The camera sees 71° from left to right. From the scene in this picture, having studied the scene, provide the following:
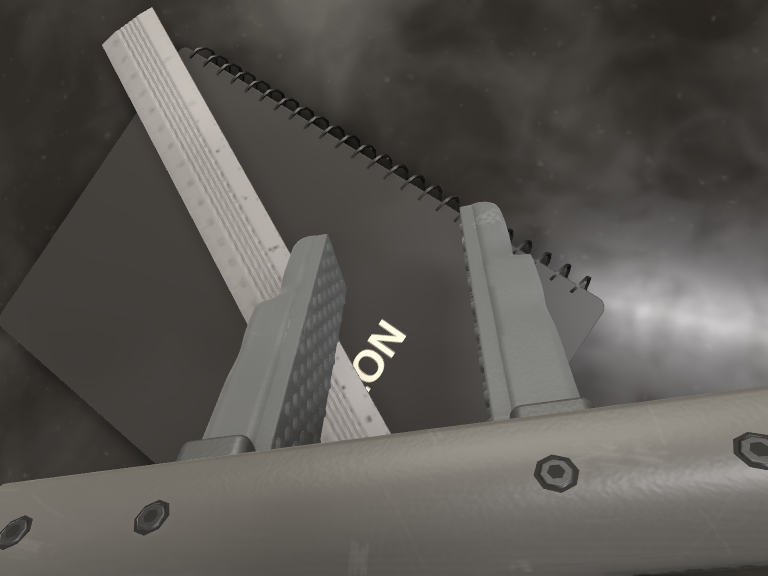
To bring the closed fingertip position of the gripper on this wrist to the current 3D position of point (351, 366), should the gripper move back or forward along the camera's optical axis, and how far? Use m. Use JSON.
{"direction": "forward", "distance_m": 0.047}

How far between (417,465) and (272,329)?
0.061 meters

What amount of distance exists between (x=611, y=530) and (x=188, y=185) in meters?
0.213

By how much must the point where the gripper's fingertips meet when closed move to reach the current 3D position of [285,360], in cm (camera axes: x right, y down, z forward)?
(-2.5, 2.6, -4.5)

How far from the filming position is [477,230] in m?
0.131

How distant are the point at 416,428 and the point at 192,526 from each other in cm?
13.6

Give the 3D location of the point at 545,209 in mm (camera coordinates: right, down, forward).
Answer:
(63, -31, 209)

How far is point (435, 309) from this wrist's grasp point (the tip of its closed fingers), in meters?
0.052

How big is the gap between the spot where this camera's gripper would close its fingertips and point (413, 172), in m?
0.078

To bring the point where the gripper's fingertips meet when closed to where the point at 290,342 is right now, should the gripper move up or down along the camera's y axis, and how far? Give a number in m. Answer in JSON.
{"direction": "down", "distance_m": 0.023}

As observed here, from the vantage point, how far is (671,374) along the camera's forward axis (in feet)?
0.631

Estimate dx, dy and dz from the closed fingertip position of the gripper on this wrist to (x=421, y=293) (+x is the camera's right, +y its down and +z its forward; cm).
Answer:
(1.0, 1.3, 4.8)

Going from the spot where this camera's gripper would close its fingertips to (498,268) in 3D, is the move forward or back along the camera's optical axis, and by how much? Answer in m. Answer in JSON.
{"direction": "back", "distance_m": 0.039}

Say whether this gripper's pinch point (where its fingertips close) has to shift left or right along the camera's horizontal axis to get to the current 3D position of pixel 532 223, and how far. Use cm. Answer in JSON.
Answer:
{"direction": "right", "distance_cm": 5.3}

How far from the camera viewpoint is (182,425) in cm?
21.5

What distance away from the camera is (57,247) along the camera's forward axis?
238 millimetres

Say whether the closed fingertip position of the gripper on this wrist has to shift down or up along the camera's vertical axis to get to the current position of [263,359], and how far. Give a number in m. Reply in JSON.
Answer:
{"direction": "down", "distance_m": 0.026}

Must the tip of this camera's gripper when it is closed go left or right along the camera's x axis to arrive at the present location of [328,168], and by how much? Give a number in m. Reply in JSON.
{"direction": "left", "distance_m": 0.027}

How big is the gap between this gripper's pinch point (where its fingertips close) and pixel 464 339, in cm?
5.8

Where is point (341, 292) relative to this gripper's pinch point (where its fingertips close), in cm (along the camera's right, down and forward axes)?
(-1.7, 1.2, 0.1)
